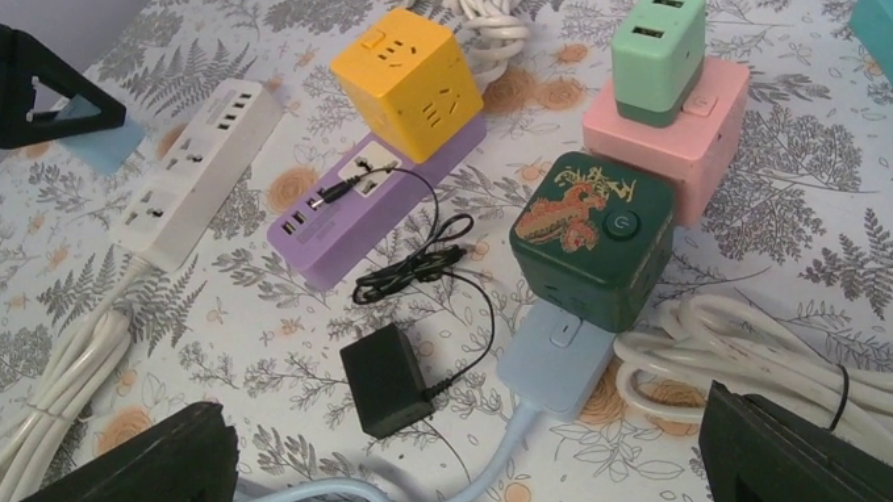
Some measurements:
Someone wants to drag the white power strip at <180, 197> to the dark green cube at <591, 234>. Do they drag it right or left in the picture? right
Which direction on screen, down or up, brings the small black adapter to the white power strip? up
Hey, if someone wanted to slide the small black adapter so it lines up with the gripper, would they push it right or left in the photo? right
In the direction the gripper is pointing, would moving 31 centimetres leave the fingertips short of the dark green cube at <591, 234>? no
